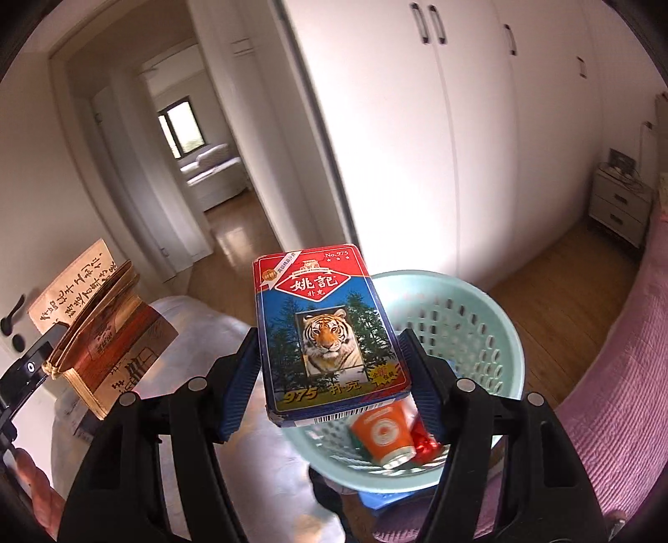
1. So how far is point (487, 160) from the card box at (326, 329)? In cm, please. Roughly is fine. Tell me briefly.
They're about 84 cm apart.
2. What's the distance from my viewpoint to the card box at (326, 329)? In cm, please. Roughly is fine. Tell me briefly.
I'd estimate 11 cm.
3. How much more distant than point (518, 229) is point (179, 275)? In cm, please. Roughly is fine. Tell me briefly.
Something like 130 cm.
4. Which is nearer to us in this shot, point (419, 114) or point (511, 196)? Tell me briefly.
It looks like point (419, 114) is nearer.
